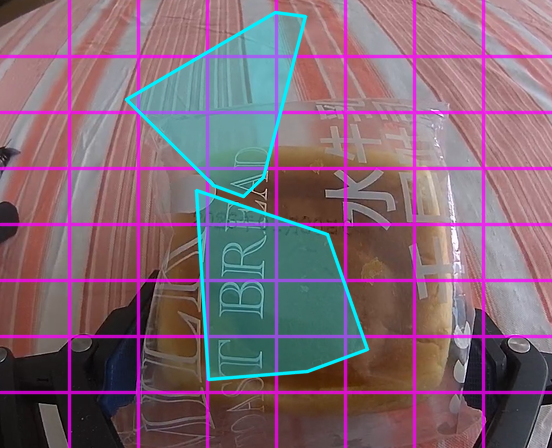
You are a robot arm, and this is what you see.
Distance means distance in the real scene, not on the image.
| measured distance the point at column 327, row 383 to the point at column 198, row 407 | 3 cm |
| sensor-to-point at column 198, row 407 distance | 8 cm |
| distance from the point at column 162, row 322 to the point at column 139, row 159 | 11 cm |
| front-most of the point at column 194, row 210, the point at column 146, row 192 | the point at column 194, row 210 |
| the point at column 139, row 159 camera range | 16 cm |
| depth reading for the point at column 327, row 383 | 7 cm |
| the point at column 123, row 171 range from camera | 16 cm |
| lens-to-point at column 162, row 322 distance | 8 cm |
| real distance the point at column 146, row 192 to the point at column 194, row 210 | 7 cm |
